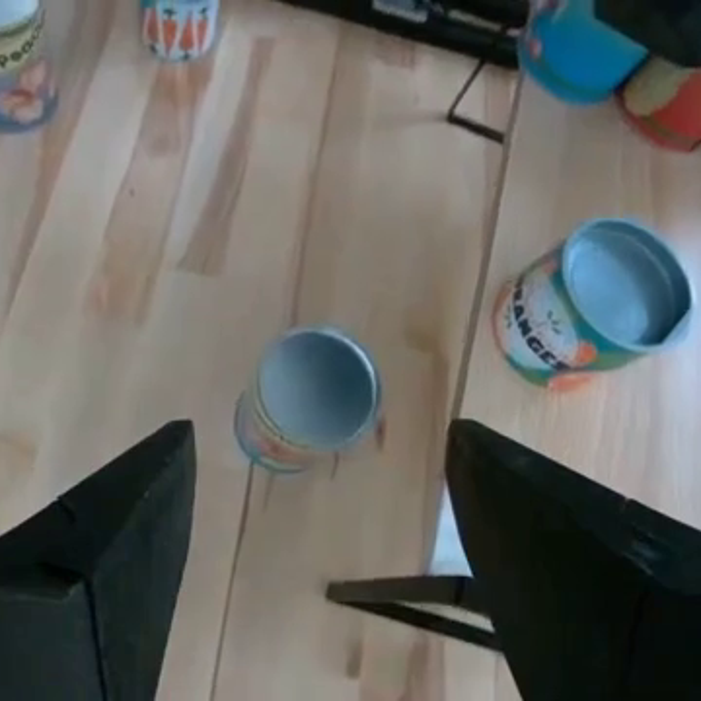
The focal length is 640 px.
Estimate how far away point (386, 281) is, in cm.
47.9
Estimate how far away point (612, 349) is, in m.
0.26
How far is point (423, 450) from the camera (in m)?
0.44
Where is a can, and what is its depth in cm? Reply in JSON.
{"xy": [594, 310], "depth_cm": 25.9}
